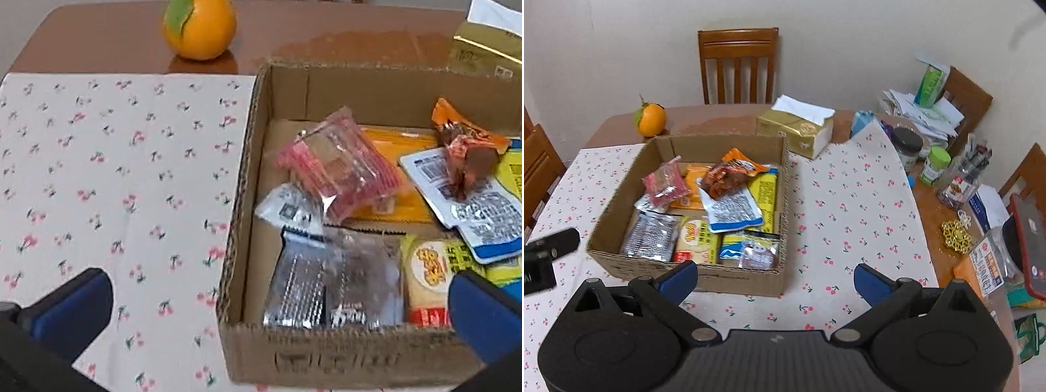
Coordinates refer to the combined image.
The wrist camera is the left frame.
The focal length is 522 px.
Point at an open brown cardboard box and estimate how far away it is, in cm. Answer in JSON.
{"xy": [357, 356], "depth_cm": 26.4}
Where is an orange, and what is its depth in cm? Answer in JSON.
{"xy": [199, 24], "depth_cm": 52.0}
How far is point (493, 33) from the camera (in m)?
0.510
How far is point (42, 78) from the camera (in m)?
0.531
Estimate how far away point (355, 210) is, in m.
0.373
